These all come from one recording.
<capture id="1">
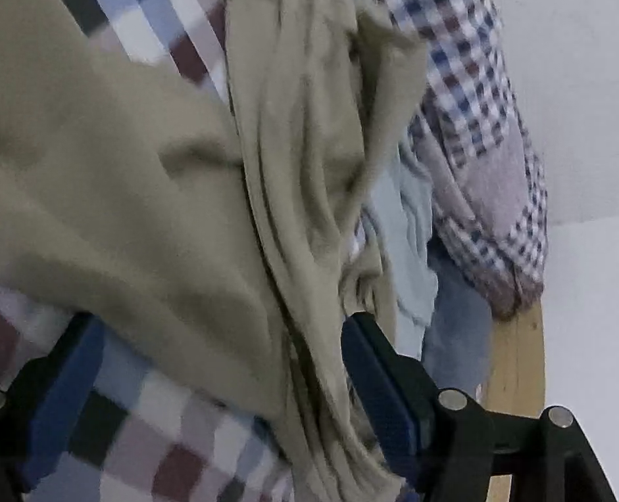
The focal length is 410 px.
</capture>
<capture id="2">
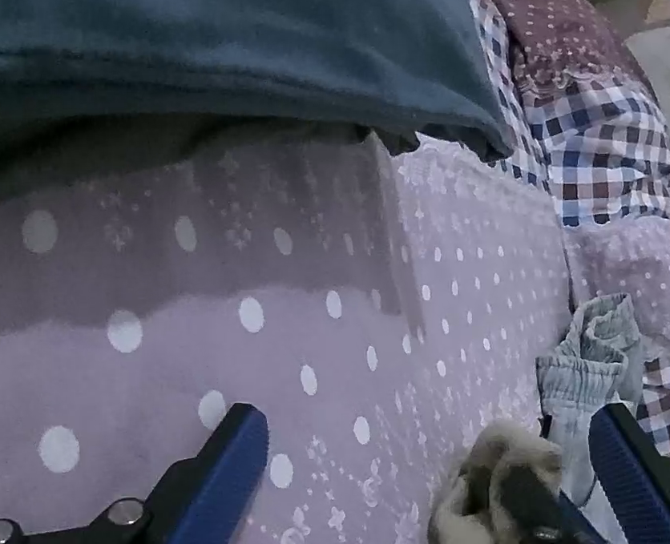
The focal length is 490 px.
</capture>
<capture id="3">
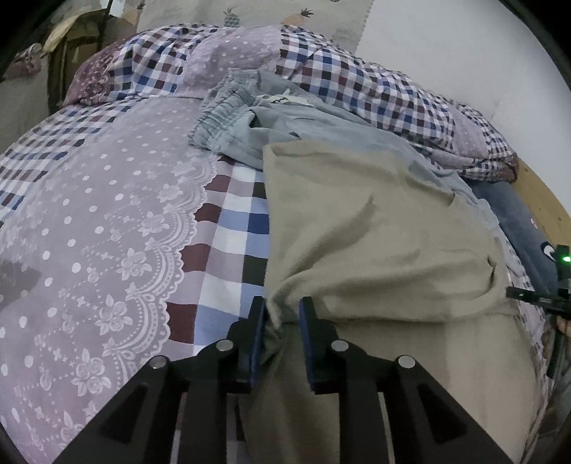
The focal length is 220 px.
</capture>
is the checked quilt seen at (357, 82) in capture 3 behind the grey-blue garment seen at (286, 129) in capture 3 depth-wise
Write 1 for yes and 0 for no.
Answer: 1
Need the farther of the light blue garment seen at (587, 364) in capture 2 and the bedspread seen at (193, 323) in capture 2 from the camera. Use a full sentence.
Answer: Seen from the camera, of the light blue garment seen at (587, 364) in capture 2 and the bedspread seen at (193, 323) in capture 2 the further one is the light blue garment.
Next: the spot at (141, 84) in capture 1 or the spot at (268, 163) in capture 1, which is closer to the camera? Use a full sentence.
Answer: Looking at the spot at (141, 84) in capture 1 and the spot at (268, 163) in capture 1, what sits nearer the lens is the spot at (141, 84) in capture 1.
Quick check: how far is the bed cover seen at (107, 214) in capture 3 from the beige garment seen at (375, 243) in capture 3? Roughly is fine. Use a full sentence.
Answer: As the crow flies, the bed cover seen at (107, 214) in capture 3 to the beige garment seen at (375, 243) in capture 3 is 0.24 metres.
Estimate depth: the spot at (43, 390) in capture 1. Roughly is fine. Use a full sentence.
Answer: The spot at (43, 390) in capture 1 lies at roughly 0.07 metres from the camera.
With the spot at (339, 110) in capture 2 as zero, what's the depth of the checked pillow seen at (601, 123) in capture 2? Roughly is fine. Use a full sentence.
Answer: Along the viewing axis, the checked pillow seen at (601, 123) in capture 2 lies beyond the spot at (339, 110) in capture 2 by 0.50 metres.
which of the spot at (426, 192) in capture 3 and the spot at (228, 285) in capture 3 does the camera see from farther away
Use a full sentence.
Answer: Of the spot at (426, 192) in capture 3 and the spot at (228, 285) in capture 3, the more remote from the camera is the spot at (426, 192) in capture 3.
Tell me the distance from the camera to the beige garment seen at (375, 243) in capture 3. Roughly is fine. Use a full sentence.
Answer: The depth of the beige garment seen at (375, 243) in capture 3 is 0.19 metres.
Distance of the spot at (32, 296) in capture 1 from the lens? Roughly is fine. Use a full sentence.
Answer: The spot at (32, 296) in capture 1 lies at roughly 0.09 metres from the camera.
